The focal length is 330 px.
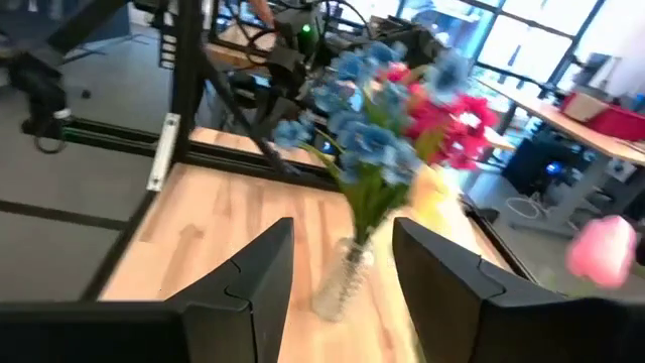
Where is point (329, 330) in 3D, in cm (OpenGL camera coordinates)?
(1.3, -20.6, -44.5)

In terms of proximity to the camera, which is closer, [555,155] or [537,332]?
[537,332]

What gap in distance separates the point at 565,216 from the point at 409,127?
10.341ft

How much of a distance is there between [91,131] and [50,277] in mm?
957

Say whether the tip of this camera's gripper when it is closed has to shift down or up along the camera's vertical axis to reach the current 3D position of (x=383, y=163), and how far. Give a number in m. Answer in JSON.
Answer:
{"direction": "up", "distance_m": 0.031}

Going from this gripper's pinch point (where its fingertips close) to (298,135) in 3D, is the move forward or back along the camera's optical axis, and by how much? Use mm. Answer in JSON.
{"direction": "forward", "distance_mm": 161}

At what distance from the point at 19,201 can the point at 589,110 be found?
3747mm

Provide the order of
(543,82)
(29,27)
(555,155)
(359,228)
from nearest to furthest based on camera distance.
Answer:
(359,228) → (29,27) → (555,155) → (543,82)

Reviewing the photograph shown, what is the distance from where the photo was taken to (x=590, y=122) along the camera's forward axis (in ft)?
8.35

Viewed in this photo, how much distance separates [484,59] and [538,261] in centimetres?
318.0

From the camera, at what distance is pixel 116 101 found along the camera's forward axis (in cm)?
249.8

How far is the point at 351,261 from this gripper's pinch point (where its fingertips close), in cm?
31.6

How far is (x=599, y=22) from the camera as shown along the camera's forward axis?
4.04 m

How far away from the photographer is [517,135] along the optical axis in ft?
11.52

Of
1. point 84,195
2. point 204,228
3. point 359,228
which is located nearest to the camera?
point 359,228

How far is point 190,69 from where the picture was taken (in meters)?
0.58

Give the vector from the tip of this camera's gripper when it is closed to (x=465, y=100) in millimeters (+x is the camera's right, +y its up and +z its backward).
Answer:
(108, 82, -156)

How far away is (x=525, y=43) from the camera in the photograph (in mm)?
4354

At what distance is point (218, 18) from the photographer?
5.437 feet

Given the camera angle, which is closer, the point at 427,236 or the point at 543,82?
the point at 427,236

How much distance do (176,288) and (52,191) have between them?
1647 millimetres

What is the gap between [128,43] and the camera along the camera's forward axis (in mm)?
3690

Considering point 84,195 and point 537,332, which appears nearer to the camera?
point 537,332

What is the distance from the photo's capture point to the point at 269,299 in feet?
0.24

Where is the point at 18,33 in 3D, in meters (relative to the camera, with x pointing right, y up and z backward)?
(-1.783, 0.859, -1.925)

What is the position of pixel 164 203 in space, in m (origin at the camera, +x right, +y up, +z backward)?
(-0.269, -0.042, -0.567)

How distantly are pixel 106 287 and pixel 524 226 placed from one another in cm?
309.8
